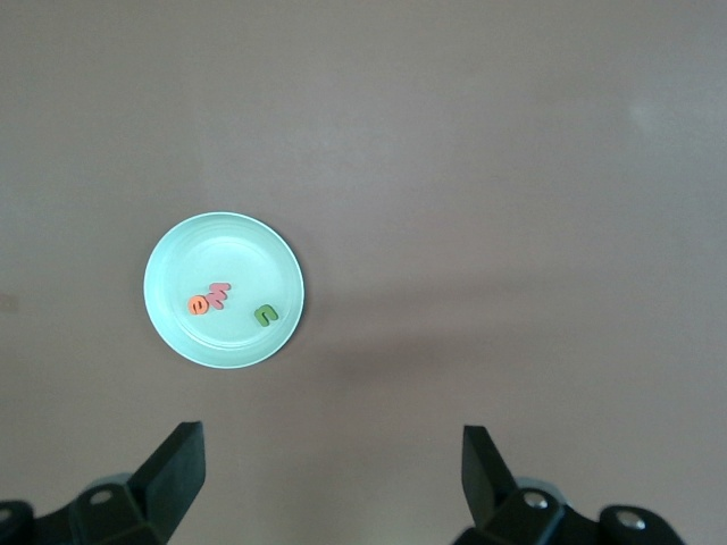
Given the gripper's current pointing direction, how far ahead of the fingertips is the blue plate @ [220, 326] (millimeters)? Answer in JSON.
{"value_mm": 404}

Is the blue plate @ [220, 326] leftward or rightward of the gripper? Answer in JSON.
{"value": "left"}

